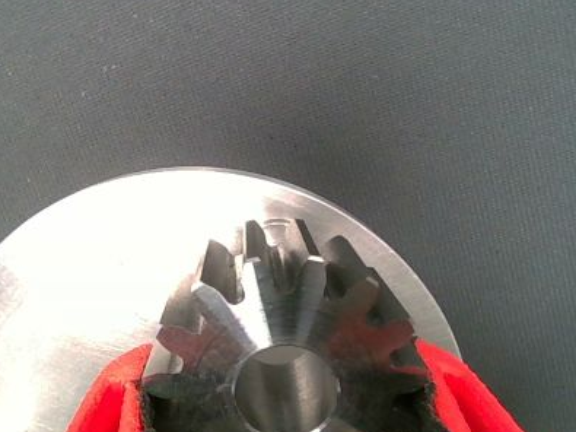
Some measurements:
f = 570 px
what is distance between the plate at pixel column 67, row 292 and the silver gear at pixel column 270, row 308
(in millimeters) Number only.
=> 70
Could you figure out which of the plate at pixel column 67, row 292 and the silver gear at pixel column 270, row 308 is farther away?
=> plate
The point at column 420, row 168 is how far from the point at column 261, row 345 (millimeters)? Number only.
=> 71
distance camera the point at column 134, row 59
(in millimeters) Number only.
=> 124
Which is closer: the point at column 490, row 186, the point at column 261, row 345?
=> point at column 261, row 345
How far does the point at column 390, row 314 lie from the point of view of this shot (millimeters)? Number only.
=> 83
